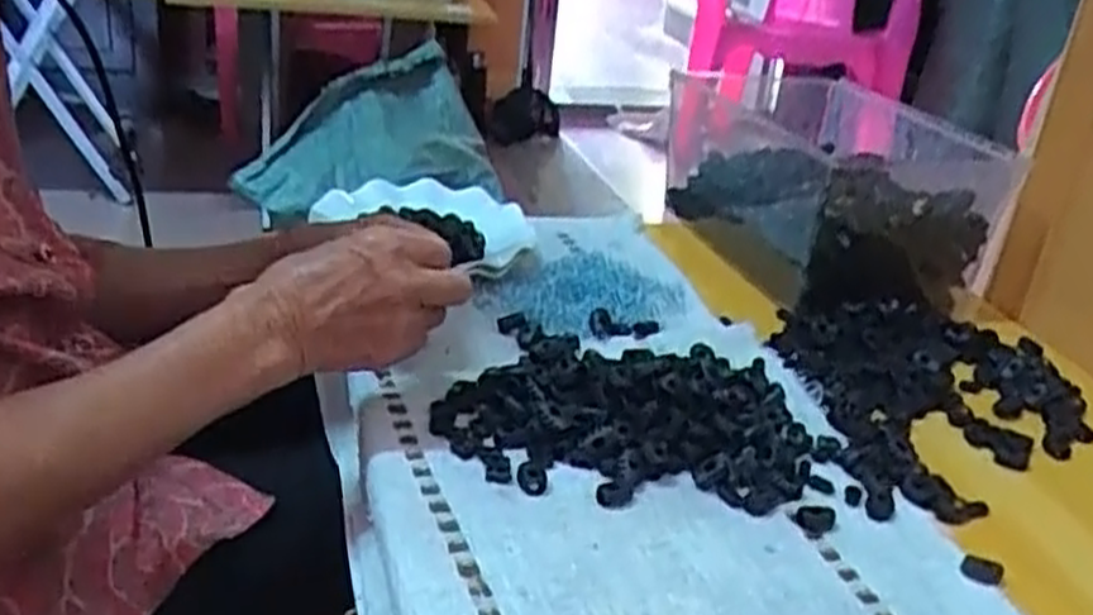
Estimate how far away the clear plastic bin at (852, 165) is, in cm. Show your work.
Opposite edges: (666, 185), (1015, 201)
Real size ≈ 32.9 cm
Size in the image = √((1015 - 666)² + (201 - 185)²) = 349 px
Focal length ≈ 1010 px
Depth = focal length · real size / size in the image = 1010 · 32.9 / 349 = 95.2 cm
